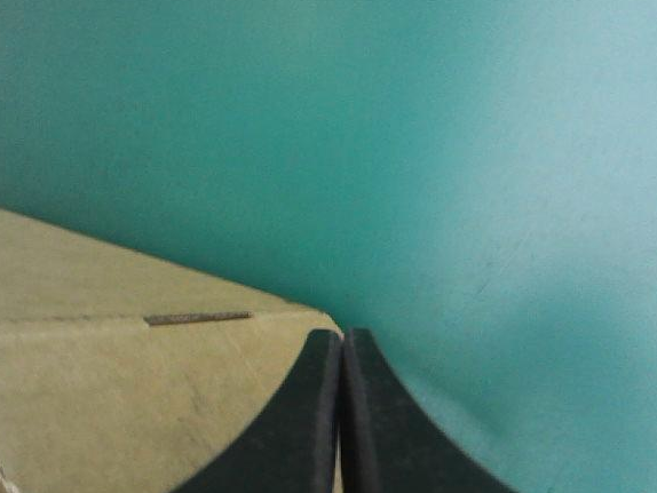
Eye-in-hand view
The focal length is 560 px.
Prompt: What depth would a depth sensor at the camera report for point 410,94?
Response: 302 mm.

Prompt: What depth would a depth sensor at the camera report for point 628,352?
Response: 248 mm.

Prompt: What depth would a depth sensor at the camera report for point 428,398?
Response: 283 mm.

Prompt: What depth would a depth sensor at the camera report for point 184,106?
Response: 362 mm.

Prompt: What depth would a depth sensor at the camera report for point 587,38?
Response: 268 mm.

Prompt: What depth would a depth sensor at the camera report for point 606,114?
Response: 261 mm.

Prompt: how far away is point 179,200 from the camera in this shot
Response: 357 mm.

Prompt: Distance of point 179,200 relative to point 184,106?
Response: 61 mm.

